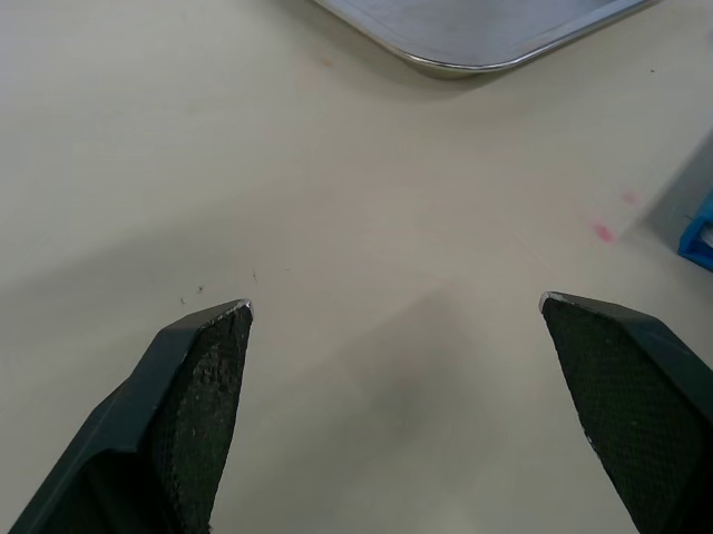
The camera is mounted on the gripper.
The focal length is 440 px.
(1) Find the depth of the point at column 235, row 355. [inches] Return JSON.
Solution: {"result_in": 3.5}
(2) Length of the straight line joining the point at column 215, row 454 and the point at column 591, row 335 in inches? Return JSON.
Solution: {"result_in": 2.8}
(3) Using depth, how far is the point at column 388, row 458 from the point at column 358, row 343 in inches? Return JSON.
Solution: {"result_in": 1.4}
(4) How far away does the point at column 412, row 480 sit from the point where this was shot in inches? Return JSON.
Solution: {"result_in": 4.6}
(5) Please tell me the depth of the point at column 591, row 335 as seen from the camera. [inches] Return JSON.
Solution: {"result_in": 3.3}
(6) Give me the range from the camera to the point at column 420, row 431. [inches] Return JSON.
Solution: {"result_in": 4.9}
